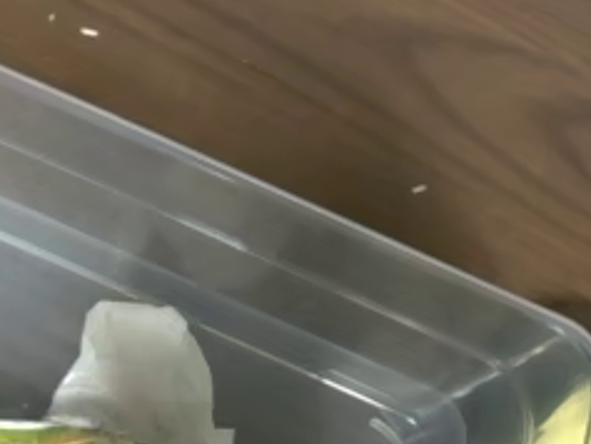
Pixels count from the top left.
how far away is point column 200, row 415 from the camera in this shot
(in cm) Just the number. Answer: 26.8
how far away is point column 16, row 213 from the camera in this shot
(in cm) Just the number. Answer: 30.3
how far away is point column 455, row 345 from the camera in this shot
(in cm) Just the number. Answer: 25.8
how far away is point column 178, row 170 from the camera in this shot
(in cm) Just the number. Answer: 23.4
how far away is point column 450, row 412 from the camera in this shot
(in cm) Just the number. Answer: 30.0
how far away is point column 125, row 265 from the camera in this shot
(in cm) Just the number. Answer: 30.6
